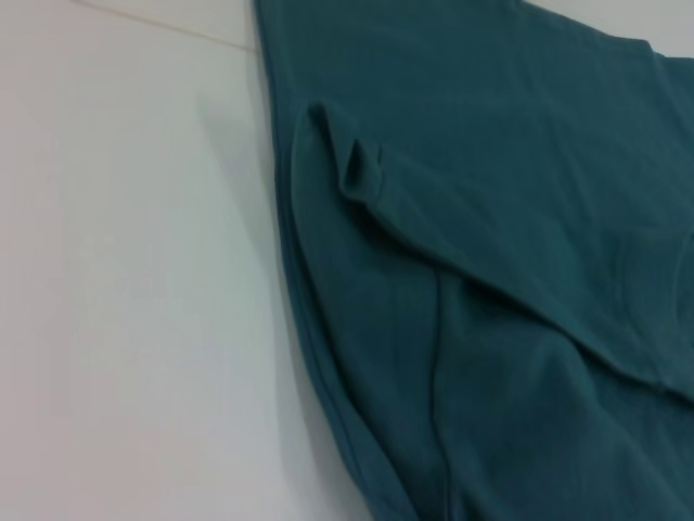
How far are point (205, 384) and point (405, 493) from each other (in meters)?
0.073

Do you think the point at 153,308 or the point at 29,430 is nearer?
the point at 29,430

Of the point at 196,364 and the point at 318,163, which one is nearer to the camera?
the point at 196,364

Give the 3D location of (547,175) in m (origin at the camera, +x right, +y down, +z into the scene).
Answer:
(0.111, -0.048, 0.356)

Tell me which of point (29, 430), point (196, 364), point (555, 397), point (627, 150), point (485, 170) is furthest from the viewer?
point (627, 150)

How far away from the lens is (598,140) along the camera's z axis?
401 mm

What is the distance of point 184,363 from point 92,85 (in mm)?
121

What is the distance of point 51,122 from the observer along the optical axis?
0.239 meters

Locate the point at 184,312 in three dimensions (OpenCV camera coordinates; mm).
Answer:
(-52, 16, 220)

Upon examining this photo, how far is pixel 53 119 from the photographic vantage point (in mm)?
240

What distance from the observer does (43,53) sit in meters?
0.256

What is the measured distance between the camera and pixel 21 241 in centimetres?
20.9

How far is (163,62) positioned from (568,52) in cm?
29.5

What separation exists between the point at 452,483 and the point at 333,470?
0.041 m

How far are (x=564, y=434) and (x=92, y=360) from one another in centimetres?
17.0

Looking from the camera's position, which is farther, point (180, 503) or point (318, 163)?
point (318, 163)

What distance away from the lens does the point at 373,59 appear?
1.146 feet

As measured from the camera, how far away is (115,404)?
19.4 centimetres

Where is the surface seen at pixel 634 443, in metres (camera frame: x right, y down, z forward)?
(0.117, 0.071, 0.265)

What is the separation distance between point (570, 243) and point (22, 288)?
0.246 metres

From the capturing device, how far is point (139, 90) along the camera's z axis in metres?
0.266

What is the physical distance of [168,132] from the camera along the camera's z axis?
0.854 feet

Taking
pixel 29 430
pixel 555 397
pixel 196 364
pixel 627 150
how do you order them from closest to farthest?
pixel 29 430 < pixel 196 364 < pixel 555 397 < pixel 627 150
